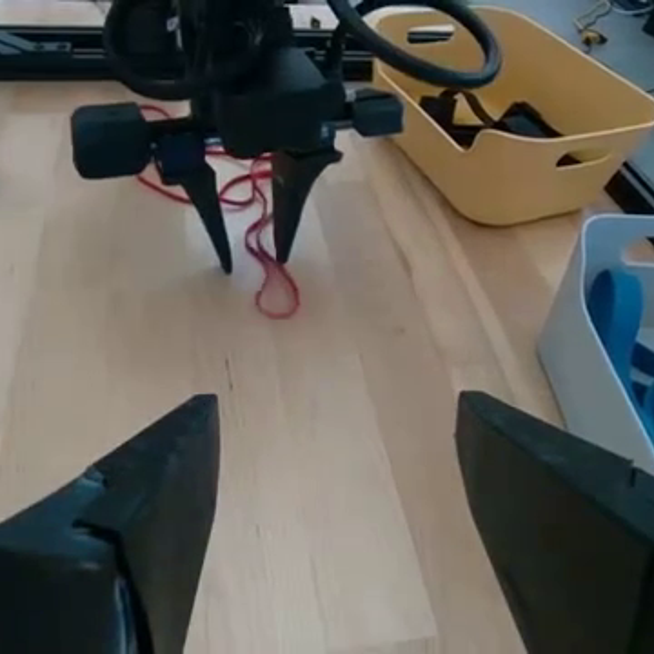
In terms of the image's left and right, which way does the blue strip at [616, 293] go to reach the yellow basket at [507, 182]?
Left

To get the blue strip at [616, 293] onto the yellow basket at [507, 182], is the required image direction down or up?
Up

Does a forward translation of 0.09 m carry the gripper's fingertips past the point level with the blue strip at [616, 293]? Yes or no?
No

